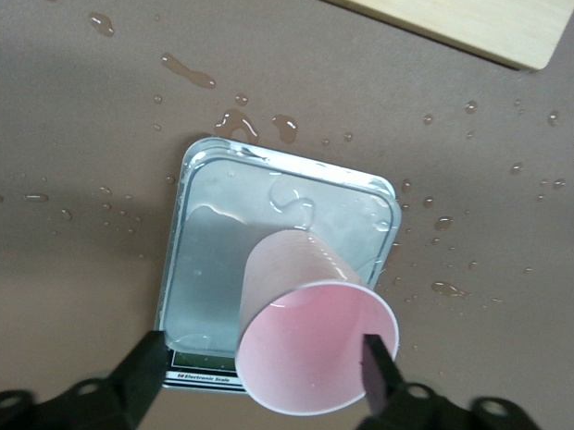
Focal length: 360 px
Operator: At what distance from the camera does the small scale @ <218, 263> appear? Round it. Tell me briefly.
Robot: The depth of the small scale @ <218, 263> is 9 inches.
Operator: Which one's further back, the spot at pixel <555, 324> or the spot at pixel <534, 98>? Answer in a sentence.
Robot: Of the spot at pixel <555, 324> and the spot at pixel <534, 98>, the one sitting further away is the spot at pixel <555, 324>.
Operator: What is the depth value of the spot at pixel <503, 182>? Round it. Answer in a sentence.
Robot: The distance between the lens and the spot at pixel <503, 182> is 11 inches.
Operator: How far from the camera would you say the spot at pixel <502, 256> is? Round it. Answer in a sentence.
Robot: Relative to the camera, the spot at pixel <502, 256> sits at a depth of 12 inches.
Operator: What's the z-distance of the spot at pixel <118, 330> from the camera? Round it. Answer in a sentence.
Robot: Seen from the camera, the spot at pixel <118, 330> lies at a depth of 11 inches.
Operator: How far does the spot at pixel <467, 119> lie from the point of view of this shot? Round it. Tell me briefly.
Robot: The spot at pixel <467, 119> sits 10 inches from the camera.
Operator: please estimate depth for the spot at pixel <516, 101>
Round it. Answer in a sentence.
Robot: The estimated depth of the spot at pixel <516, 101> from the camera is 10 inches.
